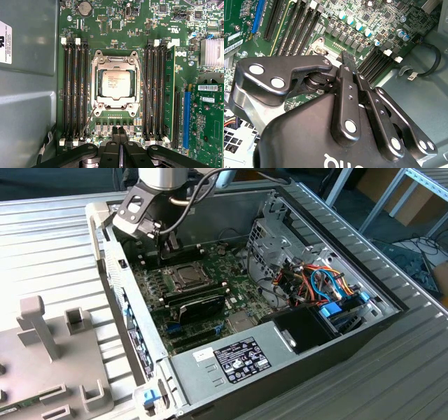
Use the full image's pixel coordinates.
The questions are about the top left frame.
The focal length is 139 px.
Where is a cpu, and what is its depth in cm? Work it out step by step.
Position in the image: (116, 83)
Opposite edges: (101, 84), (130, 85)
Apparent size = √((130 - 101)² + (85 - 84)²) = 29 px
Physical size ≈ 4.4 cm
Depth = focal length · physical size / apparent size = 139 · 4.4 / 29 = 21.1 cm
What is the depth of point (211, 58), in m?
0.215
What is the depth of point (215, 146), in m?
0.164
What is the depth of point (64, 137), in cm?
20.7
